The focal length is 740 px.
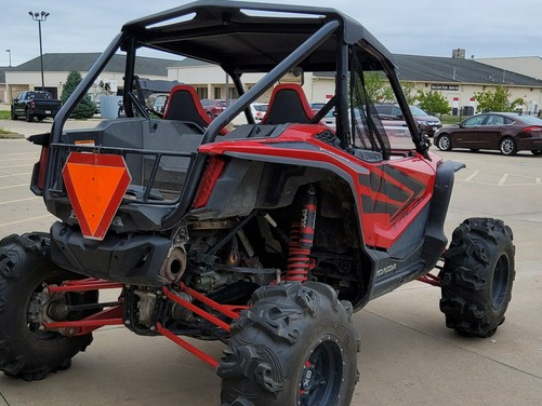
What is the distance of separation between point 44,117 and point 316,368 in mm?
37597

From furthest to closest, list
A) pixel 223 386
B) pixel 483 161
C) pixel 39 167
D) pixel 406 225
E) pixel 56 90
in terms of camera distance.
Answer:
pixel 56 90 > pixel 483 161 > pixel 406 225 > pixel 39 167 > pixel 223 386

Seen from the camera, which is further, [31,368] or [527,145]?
[527,145]

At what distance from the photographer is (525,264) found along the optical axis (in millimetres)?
8415

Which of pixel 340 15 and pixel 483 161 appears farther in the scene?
pixel 483 161

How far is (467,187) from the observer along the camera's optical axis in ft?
53.1

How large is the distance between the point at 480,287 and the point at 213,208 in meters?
2.67

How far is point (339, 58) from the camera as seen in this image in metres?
4.26

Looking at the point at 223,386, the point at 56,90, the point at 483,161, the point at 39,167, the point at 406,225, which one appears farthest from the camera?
the point at 56,90

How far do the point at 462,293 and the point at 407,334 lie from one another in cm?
60

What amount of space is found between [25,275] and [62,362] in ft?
2.30

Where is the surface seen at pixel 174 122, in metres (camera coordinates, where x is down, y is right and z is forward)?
(-0.48, -0.58, 4.45)

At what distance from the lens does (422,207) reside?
17.4ft

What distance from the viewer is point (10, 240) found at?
430 cm

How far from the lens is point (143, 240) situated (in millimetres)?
3527

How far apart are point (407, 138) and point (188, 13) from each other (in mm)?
2031

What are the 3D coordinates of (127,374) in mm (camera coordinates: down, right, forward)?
(1107, -930, 4691)

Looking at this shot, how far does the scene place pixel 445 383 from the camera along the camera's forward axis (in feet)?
15.5

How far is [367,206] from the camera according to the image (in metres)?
4.30

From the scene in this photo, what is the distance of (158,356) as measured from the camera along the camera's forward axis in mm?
5052

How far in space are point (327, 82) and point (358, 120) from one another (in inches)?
40.0

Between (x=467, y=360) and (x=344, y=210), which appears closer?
(x=344, y=210)

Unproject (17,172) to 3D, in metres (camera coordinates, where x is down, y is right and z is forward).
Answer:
(-0.68, -5.62, 16.29)
